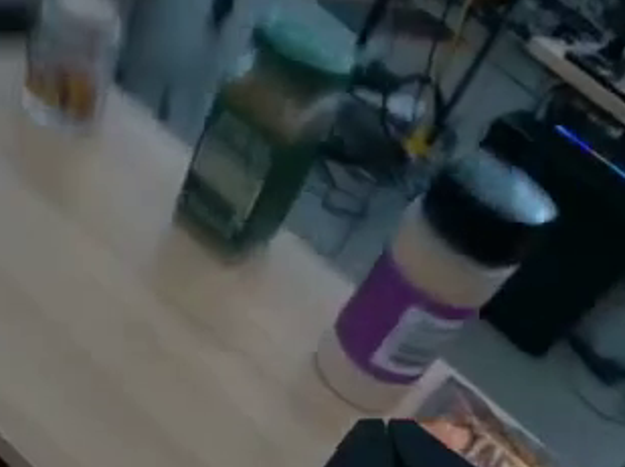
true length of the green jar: 10.2cm.
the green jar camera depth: 27.0cm.
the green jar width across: 4.9cm.
